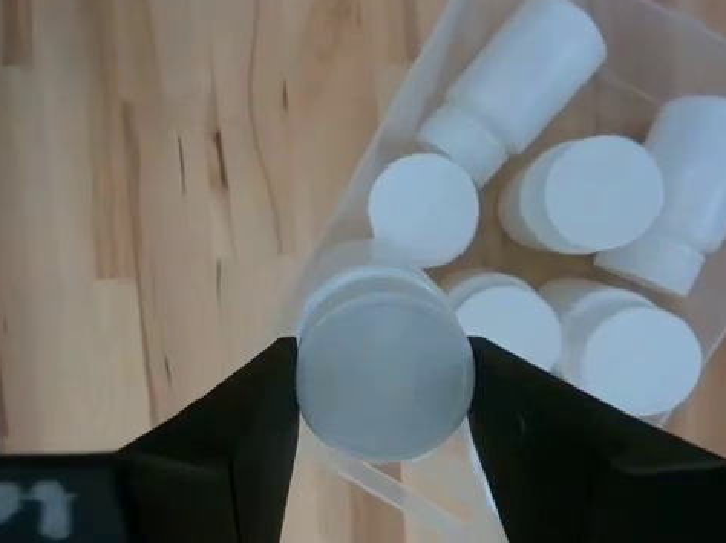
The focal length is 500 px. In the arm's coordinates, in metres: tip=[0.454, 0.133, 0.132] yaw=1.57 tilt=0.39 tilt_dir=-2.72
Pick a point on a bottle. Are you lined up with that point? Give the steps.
Bottle: pixel (383, 370)
Spot straight below the gripper: (388, 362)
Offset right in the picture: about 0.000 m
Offset up in the picture: about 0.000 m
Picture right, in the arm's axes = (cos(yaw), sin(yaw)) = (cos(1.57), sin(1.57)) = (0.001, 1.000)
Picture up, in the arm's axes = (-sin(yaw), cos(yaw)) = (-1.000, 0.001)
Move = offset right * picture right + offset up * picture up = 0.000 * (0.001, 1.000) + 0.000 * (-1.000, 0.001) = (0.000, 0.000) m
New position = tip + move = (0.454, 0.133) + (0.000, 0.000) = (0.454, 0.133) m
Length of the move = sqrt(0.000^2 + 0.000^2) = 0.000 m
Lined up (within 0.02 m)? 0.000 < 0.02, so yes
